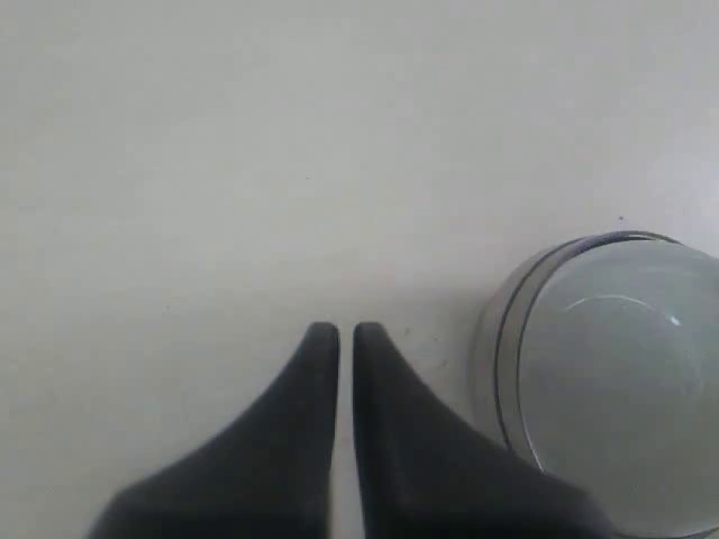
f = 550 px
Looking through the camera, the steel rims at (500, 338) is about 9.6 in away.
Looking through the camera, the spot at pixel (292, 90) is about 12.6 in away.
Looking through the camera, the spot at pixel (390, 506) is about 2.2 in away.
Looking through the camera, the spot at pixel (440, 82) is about 13.6 in away.
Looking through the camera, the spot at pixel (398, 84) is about 13.3 in away.
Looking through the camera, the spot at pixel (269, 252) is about 11.7 in away.
